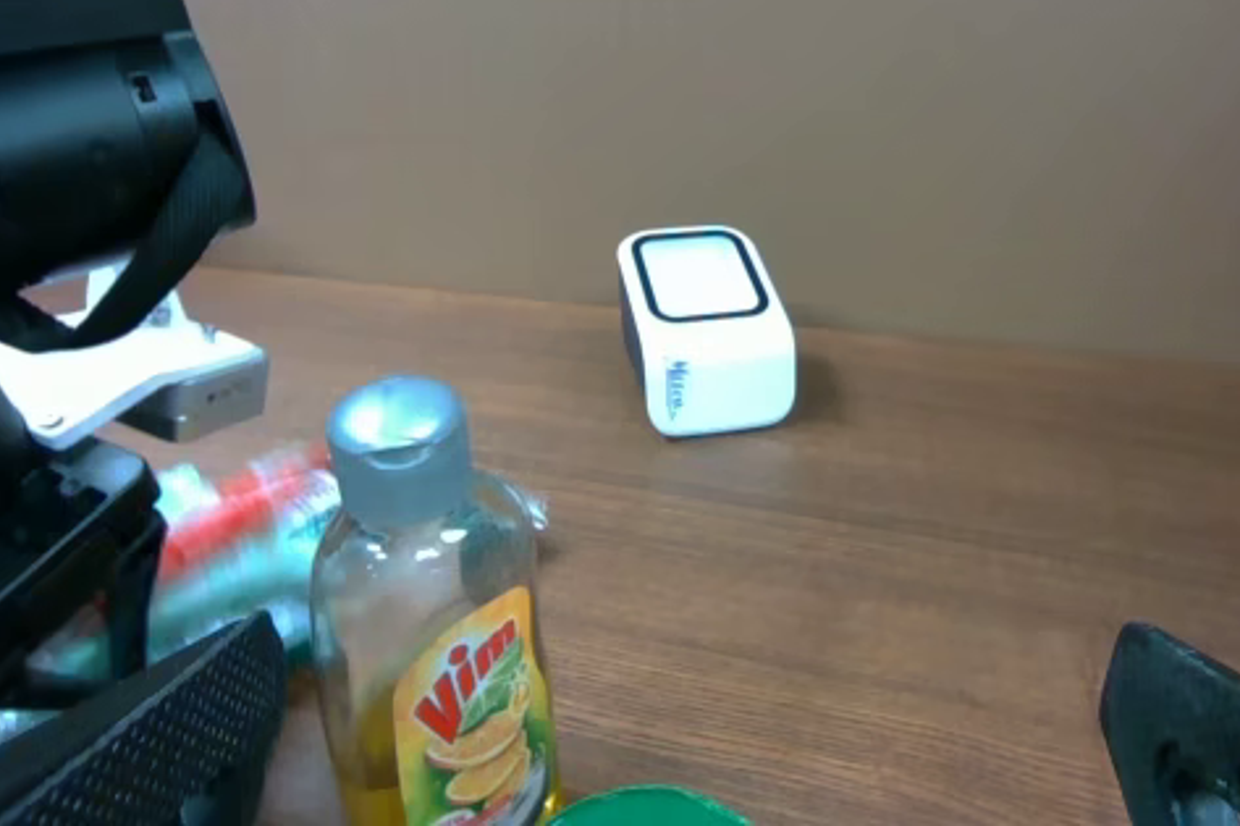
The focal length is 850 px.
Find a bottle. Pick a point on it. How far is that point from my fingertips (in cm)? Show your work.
Where the fingertips would meet: at (692, 664), depth ≈ 9.5 cm
Bottle: at (426, 617), depth ≈ 20.0 cm
Ahead = object depth - fingertip depth = 20.0 - 9.5 = 10.5 cm
Right of the fingertips ≈ -6.3 cm
Down from the fingertips ≈ 2.8 cm
Distance = √(ahead² + right² + down²) = √(10.5² + (-6.3)² + 2.8²) = 12.6 cm
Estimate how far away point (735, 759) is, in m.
0.300
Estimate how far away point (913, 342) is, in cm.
61.6
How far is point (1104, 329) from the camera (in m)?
0.589
